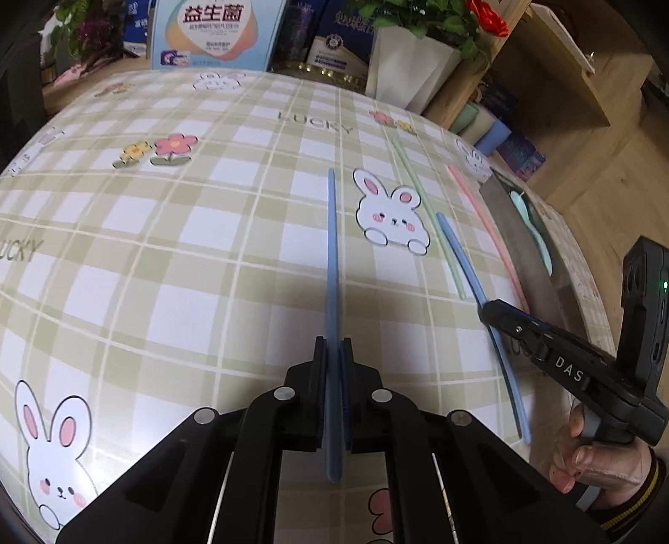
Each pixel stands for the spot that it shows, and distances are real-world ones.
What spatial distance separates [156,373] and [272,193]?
5.63 inches

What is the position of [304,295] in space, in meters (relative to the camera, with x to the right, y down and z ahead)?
(-0.017, 0.013, 0.149)

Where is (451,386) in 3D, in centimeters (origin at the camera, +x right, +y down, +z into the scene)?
(7.8, 7.5, 14.7)

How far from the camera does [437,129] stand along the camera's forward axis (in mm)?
393

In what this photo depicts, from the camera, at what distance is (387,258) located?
186 mm

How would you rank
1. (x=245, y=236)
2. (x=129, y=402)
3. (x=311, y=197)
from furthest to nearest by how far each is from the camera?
(x=311, y=197)
(x=245, y=236)
(x=129, y=402)

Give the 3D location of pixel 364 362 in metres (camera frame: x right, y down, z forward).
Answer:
(0.017, 0.050, 0.139)

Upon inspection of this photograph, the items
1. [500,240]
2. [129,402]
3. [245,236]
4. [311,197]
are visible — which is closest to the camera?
[129,402]

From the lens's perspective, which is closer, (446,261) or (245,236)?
(245,236)

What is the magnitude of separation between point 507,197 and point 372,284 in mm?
241

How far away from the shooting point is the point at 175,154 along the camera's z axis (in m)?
0.175

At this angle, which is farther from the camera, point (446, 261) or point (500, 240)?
point (500, 240)

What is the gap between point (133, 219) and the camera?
5.23 inches

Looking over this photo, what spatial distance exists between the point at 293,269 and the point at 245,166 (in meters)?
0.103

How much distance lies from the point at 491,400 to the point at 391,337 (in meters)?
0.100

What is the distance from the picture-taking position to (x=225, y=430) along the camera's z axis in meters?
0.060

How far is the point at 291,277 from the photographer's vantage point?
0.152m

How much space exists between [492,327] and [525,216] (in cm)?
22.7

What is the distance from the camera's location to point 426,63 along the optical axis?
310 millimetres

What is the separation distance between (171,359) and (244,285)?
0.191ft

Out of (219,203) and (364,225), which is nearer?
(219,203)

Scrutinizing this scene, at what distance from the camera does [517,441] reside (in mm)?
136

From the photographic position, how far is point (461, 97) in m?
0.351
